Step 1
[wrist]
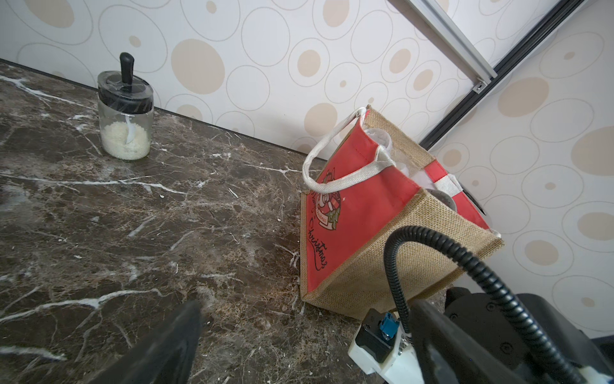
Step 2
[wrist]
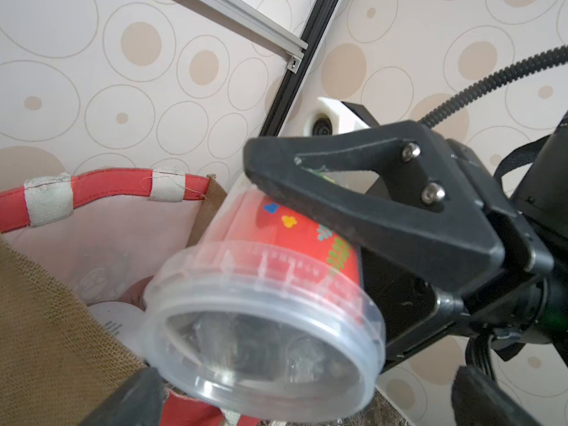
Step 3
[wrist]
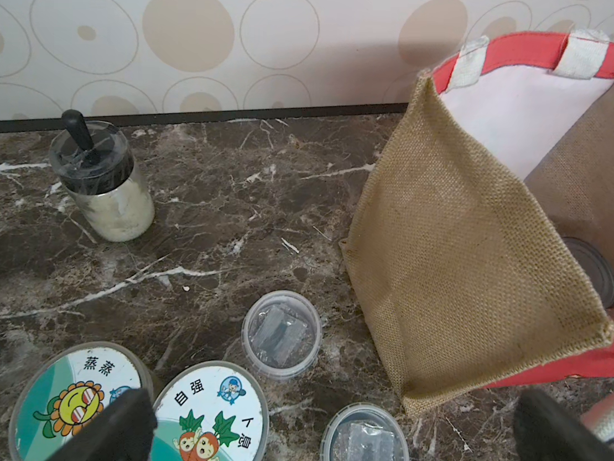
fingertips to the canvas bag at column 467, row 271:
17.9 centimetres
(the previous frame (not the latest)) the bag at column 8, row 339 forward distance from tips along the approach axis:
7.9 centimetres
